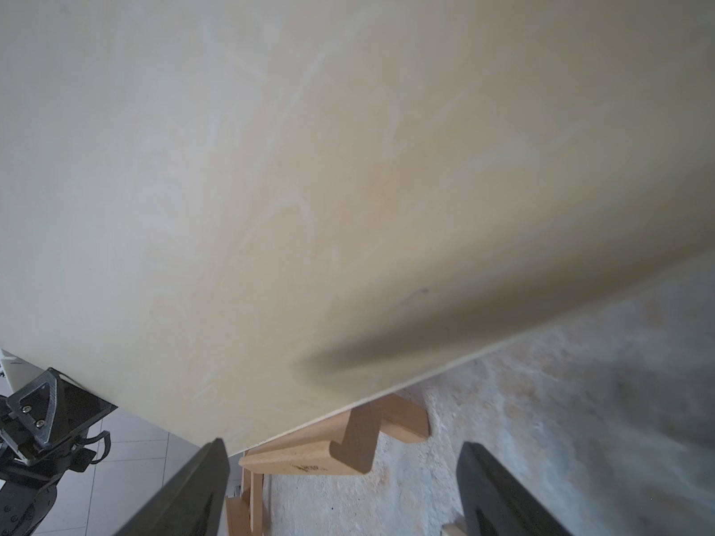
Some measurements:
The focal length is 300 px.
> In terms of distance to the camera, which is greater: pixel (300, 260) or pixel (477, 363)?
pixel (477, 363)
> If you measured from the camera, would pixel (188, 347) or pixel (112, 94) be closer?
pixel (112, 94)
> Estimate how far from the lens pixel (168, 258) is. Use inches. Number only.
3.8
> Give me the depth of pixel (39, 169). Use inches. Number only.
3.3
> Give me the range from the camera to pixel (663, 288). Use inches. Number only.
3.3
